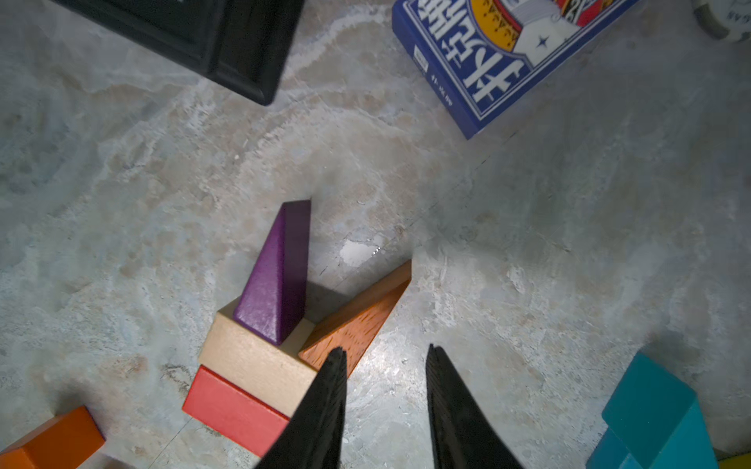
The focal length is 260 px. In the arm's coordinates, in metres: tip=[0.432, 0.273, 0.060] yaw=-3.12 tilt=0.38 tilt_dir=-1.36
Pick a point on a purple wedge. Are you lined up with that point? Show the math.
Purple wedge: pixel (277, 279)
Where the gripper would land: (390, 320)
Error right in the picture ~ -0.052 m
Error up in the picture ~ 0.027 m
Picture right, in the arm's axes = (cos(yaw), sin(yaw)) = (cos(-3.12), sin(-3.12)) = (-1.000, -0.022)
Picture up, in the arm's axes = (-sin(yaw), cos(yaw)) = (0.022, -1.000)
Move = error right * picture right + error up * picture up = -0.052 * (-1.000, -0.022) + 0.027 * (0.022, -1.000) = (0.053, -0.026) m
New position = tip + move = (0.432, 0.273) + (0.053, -0.026) = (0.485, 0.247) m
Distance to move = sqrt(0.053**2 + (-0.026)**2) = 0.059 m
Lined up (within 0.02 m)? 0.059 >= 0.02, so no
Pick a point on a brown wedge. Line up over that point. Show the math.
Brown wedge: pixel (357, 316)
Where the gripper would land: (390, 320)
Error right in the picture ~ -0.014 m
Error up in the picture ~ 0.011 m
Picture right, in the arm's axes = (cos(yaw), sin(yaw)) = (cos(-3.12), sin(-3.12)) = (-1.000, -0.022)
Picture up, in the arm's axes = (-sin(yaw), cos(yaw)) = (0.022, -1.000)
Move = error right * picture right + error up * picture up = -0.014 * (-1.000, -0.022) + 0.011 * (0.022, -1.000) = (0.014, -0.011) m
New position = tip + move = (0.432, 0.273) + (0.014, -0.011) = (0.446, 0.262) m
Distance to move = sqrt(0.014**2 + (-0.011)**2) = 0.018 m
Lined up to begin with (within 0.02 m)? 0.018 < 0.02, so yes
